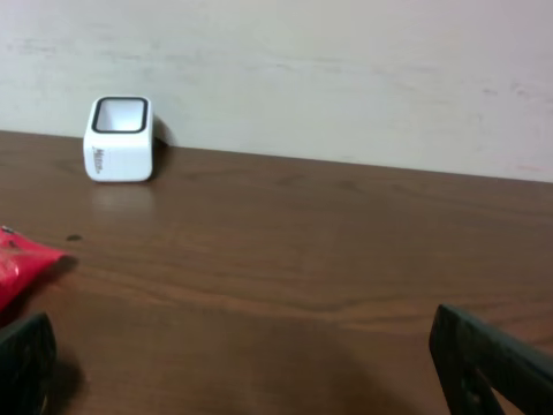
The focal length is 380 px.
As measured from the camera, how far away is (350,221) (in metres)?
0.46

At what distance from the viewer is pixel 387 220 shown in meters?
0.47

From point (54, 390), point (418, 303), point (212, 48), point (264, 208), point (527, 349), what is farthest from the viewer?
point (212, 48)

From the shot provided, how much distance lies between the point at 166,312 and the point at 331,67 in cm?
39.8

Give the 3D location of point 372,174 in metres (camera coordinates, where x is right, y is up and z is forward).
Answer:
(0.142, 0.049, 0.579)

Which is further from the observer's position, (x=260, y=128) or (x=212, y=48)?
(x=260, y=128)

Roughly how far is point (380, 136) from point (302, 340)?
0.38 m

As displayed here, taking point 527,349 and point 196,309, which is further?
point 196,309

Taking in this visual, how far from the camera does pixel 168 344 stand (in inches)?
11.03

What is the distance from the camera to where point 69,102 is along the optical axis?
1.848 feet

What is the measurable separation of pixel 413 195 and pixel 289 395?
35.6 centimetres

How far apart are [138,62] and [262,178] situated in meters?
0.25

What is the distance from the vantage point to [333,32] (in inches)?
19.91

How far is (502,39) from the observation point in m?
0.51

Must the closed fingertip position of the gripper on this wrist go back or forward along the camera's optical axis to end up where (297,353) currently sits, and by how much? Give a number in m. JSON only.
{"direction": "forward", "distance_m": 0.194}

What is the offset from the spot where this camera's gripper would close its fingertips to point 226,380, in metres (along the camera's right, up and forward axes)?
(-0.025, -0.088, 0.166)

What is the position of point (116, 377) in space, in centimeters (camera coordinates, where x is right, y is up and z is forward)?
(-11.2, -12.0, 25.2)

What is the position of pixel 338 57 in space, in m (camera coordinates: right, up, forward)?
(0.083, 0.206, 0.522)

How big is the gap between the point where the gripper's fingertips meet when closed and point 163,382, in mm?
194

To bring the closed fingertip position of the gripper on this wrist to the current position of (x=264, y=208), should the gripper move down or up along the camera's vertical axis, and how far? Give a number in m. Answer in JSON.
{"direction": "up", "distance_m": 0.034}

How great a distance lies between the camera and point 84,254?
35.5 cm

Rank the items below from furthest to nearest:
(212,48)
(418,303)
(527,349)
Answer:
(212,48), (418,303), (527,349)

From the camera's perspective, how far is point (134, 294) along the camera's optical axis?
1.044ft

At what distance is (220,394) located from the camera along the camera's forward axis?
252 millimetres

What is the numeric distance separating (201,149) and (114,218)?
0.23m

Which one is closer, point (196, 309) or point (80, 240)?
point (196, 309)

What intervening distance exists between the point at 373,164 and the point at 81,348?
48.1 cm
